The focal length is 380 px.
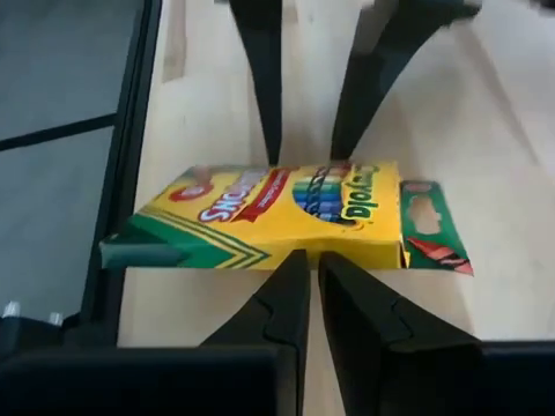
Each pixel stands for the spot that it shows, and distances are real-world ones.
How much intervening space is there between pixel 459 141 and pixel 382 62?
6.3cm

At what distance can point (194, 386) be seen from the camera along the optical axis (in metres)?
0.036

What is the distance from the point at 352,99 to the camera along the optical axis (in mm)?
140

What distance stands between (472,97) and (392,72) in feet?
0.229

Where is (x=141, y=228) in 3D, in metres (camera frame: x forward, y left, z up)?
(0.119, 0.042, -0.006)

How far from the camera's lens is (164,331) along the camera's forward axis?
0.528 ft

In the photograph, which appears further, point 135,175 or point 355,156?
point 135,175

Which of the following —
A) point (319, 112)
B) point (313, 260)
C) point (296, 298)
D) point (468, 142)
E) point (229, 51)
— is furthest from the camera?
point (229, 51)

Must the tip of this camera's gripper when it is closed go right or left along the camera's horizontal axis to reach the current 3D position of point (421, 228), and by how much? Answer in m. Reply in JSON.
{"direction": "right", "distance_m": 0.030}

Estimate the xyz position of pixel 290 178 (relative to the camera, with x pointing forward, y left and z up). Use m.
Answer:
(0.137, -0.005, 0.011)

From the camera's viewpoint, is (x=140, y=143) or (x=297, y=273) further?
(x=140, y=143)

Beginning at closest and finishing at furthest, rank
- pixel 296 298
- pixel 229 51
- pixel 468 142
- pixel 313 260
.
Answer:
pixel 296 298 → pixel 313 260 → pixel 468 142 → pixel 229 51

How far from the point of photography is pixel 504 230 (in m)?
0.143

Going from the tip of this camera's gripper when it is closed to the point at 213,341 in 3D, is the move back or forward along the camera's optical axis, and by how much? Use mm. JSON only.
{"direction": "back", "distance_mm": 49}

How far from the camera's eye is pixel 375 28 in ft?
0.415

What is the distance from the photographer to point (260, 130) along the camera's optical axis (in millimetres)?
196

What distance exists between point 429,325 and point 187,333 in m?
0.119

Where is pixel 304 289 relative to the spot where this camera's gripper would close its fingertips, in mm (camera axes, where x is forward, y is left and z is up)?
(-27, 7, 1)

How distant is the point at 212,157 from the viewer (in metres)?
0.194

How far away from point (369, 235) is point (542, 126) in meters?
0.117

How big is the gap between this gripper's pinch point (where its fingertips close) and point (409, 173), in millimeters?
79

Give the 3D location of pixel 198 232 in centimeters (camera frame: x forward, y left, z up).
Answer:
(11.2, 2.3, -0.7)

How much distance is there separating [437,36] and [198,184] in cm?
15.5

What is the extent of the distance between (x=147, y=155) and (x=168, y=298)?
0.082m

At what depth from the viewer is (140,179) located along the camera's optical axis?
0.198 metres

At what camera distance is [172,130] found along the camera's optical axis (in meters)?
0.211

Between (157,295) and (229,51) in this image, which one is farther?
(229,51)
